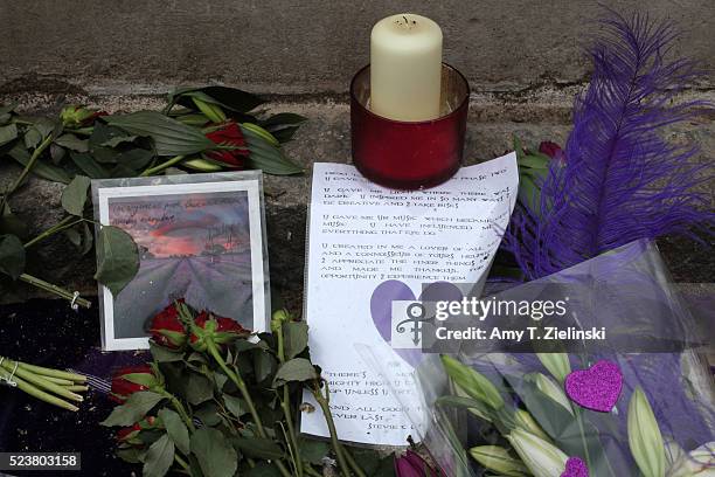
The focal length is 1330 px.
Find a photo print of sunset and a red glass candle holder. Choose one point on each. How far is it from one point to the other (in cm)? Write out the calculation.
Photo print of sunset: at (186, 256), depth ≈ 134.5 cm
Red glass candle holder: at (409, 138), depth ≈ 130.5 cm
Offset across the image ≈ 25.3 cm
Depth offset = 134.5 − 130.5 = 4.0 cm
Total distance = √(offset across the image² + depth offset²) = √(25.3² + 4.0²) = 25.6 cm
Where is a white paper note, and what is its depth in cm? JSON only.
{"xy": [379, 256], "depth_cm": 133.5}
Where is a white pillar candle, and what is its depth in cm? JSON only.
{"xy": [405, 68], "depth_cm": 126.8}
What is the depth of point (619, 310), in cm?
111.0
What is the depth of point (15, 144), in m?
1.386
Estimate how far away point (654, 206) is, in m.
1.298
